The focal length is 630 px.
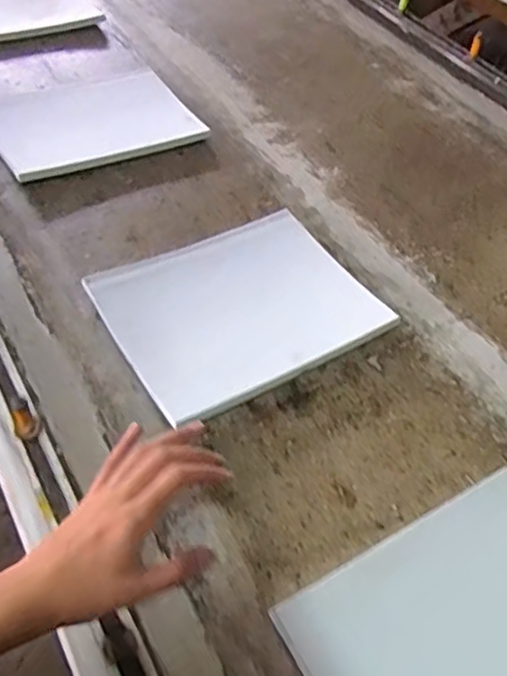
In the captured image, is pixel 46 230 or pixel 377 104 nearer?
pixel 46 230

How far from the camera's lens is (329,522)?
544mm

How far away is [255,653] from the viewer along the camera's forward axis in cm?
47.9

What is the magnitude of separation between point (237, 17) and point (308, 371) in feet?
2.51

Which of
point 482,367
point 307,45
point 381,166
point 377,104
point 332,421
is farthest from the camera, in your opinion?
point 307,45

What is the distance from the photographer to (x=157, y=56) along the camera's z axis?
1.01 metres

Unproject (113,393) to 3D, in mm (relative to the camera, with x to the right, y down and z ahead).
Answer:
(-132, 52, 600)

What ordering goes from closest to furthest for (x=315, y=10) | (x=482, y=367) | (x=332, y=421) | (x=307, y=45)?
(x=332, y=421)
(x=482, y=367)
(x=307, y=45)
(x=315, y=10)

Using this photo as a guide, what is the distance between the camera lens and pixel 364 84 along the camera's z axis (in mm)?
997

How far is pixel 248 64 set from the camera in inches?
39.95

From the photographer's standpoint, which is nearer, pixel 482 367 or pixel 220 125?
pixel 482 367

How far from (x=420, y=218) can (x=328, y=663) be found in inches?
21.50

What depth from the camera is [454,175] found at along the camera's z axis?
873 millimetres

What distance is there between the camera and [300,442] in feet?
1.92

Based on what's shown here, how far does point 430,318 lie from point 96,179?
0.44 metres

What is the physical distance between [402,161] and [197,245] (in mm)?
343

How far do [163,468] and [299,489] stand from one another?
178mm

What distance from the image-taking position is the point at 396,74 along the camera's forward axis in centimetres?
104.3

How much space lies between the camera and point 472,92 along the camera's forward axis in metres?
1.06

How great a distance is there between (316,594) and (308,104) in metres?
0.72

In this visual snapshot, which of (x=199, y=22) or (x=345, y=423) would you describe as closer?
(x=345, y=423)

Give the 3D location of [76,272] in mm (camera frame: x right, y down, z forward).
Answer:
(-194, -73, 696)

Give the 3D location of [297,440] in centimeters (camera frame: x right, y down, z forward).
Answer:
(4.1, 9.4, 58.4)
